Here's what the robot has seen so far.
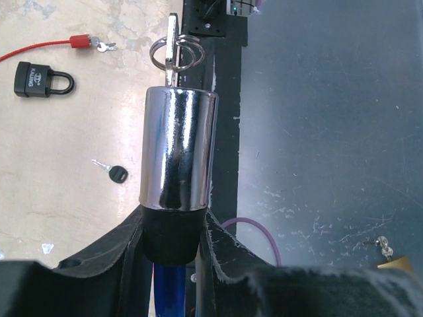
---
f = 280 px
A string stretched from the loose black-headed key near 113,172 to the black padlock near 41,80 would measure 19 centimetres.
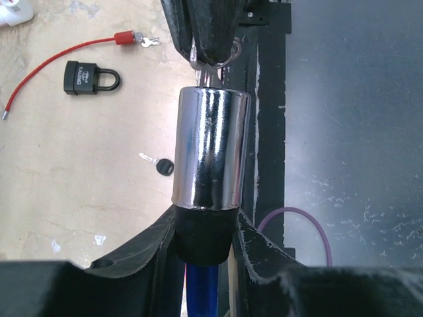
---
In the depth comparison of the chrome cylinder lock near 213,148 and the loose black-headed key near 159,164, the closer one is the chrome cylinder lock.
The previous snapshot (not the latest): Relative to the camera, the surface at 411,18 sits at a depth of 63 centimetres.
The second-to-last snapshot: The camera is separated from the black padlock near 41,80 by 44 centimetres.
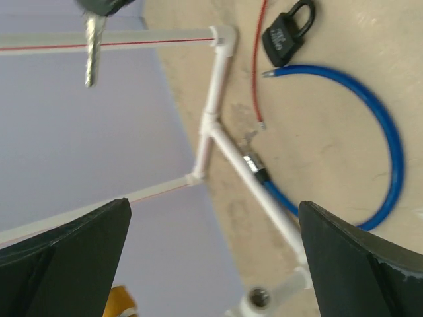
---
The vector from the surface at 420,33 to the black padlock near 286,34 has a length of 16 centimetres.
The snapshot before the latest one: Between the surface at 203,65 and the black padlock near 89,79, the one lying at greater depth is the black padlock near 89,79.
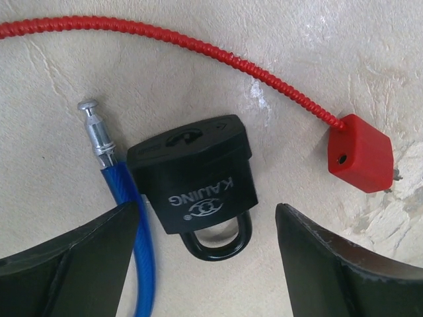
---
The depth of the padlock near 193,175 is 13 centimetres.
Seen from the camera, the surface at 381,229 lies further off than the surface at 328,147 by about 5 centimetres.
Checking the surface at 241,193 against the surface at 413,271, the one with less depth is the surface at 413,271.
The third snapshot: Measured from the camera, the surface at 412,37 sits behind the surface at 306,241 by 13 centimetres.
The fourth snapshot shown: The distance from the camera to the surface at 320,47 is 14 centimetres.
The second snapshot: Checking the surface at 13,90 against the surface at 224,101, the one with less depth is the surface at 224,101.
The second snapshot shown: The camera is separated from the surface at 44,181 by 47 centimetres.
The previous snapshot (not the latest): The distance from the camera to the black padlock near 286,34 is 36 centimetres.
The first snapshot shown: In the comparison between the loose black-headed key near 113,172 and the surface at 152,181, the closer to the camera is the surface at 152,181.
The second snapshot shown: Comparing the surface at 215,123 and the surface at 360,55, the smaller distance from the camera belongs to the surface at 215,123.
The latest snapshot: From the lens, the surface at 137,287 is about 19 centimetres away.
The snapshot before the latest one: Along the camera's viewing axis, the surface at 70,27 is 84 centimetres out.
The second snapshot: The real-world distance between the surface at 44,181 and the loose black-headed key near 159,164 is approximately 19 centimetres.
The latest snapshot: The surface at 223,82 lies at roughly 14 centimetres from the camera.
